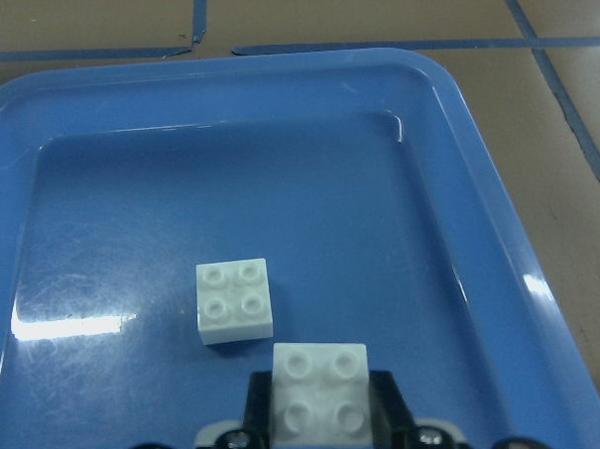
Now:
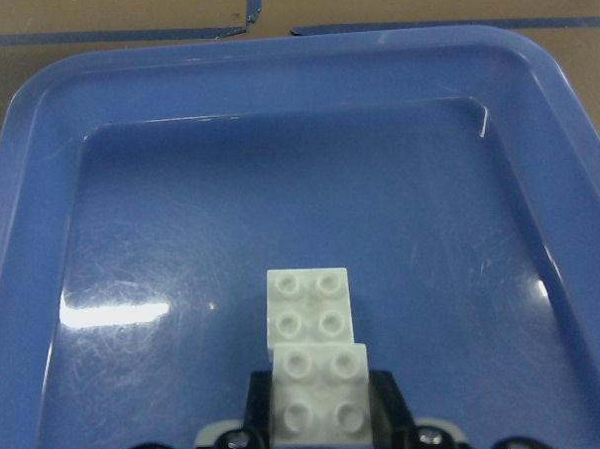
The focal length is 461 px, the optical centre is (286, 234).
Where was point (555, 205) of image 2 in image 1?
[450, 203]
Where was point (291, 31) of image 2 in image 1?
[232, 51]
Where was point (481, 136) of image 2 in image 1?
[399, 142]
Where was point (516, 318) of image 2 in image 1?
[414, 299]
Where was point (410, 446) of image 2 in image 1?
on the gripper
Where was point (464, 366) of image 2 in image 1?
[368, 340]
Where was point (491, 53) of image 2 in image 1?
[401, 72]
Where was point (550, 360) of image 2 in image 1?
[441, 333]
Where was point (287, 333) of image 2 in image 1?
[213, 316]
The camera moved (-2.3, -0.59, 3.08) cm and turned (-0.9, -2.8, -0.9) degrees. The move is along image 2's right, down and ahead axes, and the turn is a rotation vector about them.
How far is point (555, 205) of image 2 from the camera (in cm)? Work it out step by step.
Same point in image 1: (450, 203)
Lens distortion: small
With the camera's turn undone = (450, 203) rotated by (0.9, 2.8, 0.9) degrees = (477, 198)
Shift in x = 477 - 555 = -78 px
Pixels from centre = 477 - 286 = 191 px
Depth = (focal length × move right - pixels from centre × move ahead) / shift = (461 × (-2.3) - 191 × 3.08) / (-78) = (-1060.3 - 588.28) / (-78) = -1648.58 / (-78) = 21.1 cm
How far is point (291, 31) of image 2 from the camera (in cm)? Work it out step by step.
Same point in image 1: (232, 51)
Lens distortion: small
With the camera's turn undone = (232, 51) rotated by (0.9, 2.8, 0.9) degrees = (257, 43)
Shift in x = 257 - 291 = -34 px
Pixels from centre = 257 - 286 = -29 px
Depth = (focal length × move right - pixels from centre × move ahead) / shift = (461 × (-2.3) - (-29) × 3.08) / (-34) = (-1060.3 - (-89.32)) / (-34) = -970.98 / (-34) = 28.6 cm
